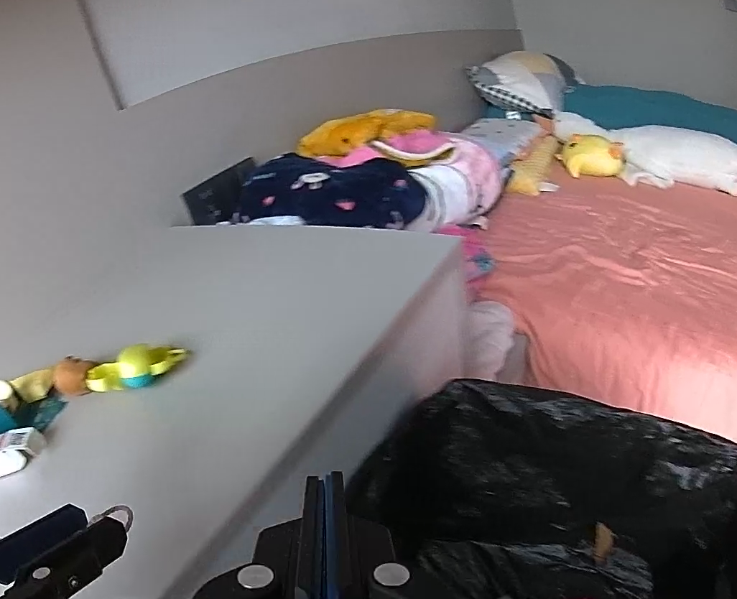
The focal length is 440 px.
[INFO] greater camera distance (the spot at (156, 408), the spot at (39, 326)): the spot at (39, 326)
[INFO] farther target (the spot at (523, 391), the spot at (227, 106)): the spot at (227, 106)
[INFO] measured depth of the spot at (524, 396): 344 mm
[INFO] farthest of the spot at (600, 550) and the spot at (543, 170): the spot at (543, 170)
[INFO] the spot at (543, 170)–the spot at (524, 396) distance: 1119 mm
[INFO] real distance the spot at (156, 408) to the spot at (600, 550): 461 mm
